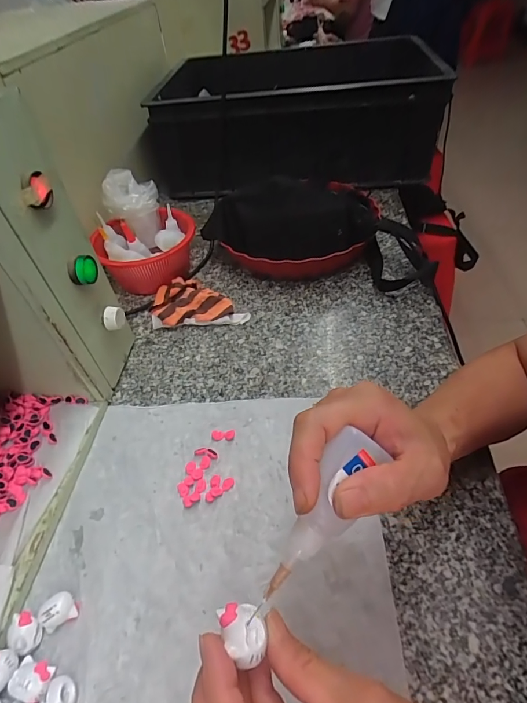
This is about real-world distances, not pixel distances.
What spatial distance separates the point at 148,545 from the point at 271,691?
18.0 centimetres

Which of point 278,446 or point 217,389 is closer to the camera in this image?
point 278,446

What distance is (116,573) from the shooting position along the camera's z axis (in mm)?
321

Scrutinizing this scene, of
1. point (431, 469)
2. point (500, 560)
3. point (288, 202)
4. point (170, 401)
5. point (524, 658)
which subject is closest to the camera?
point (431, 469)

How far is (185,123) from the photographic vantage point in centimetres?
67.5

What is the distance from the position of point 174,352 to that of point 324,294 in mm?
221

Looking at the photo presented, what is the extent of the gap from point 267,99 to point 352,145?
16.3 centimetres

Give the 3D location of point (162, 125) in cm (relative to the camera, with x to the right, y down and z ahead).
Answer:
(-17.4, -38.9, 67.3)

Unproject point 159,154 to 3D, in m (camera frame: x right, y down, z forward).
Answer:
(-0.198, -0.376, 0.745)

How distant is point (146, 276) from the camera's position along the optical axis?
21.35 inches

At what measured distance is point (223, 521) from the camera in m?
0.344

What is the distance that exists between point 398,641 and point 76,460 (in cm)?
31.6

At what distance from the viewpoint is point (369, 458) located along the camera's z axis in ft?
0.625

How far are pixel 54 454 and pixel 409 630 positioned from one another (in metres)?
0.342

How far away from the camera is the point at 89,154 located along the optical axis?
120.2 cm

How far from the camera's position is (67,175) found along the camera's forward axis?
125.5 cm

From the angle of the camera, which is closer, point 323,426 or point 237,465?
point 323,426

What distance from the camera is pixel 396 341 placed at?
1.555ft

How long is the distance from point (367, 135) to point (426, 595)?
26.28 inches

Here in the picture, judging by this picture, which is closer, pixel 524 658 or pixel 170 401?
pixel 524 658

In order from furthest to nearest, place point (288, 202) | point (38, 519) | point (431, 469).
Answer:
1. point (288, 202)
2. point (38, 519)
3. point (431, 469)

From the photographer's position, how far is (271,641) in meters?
0.183

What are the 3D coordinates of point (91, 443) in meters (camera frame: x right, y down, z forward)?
(-0.180, 0.097, 0.409)
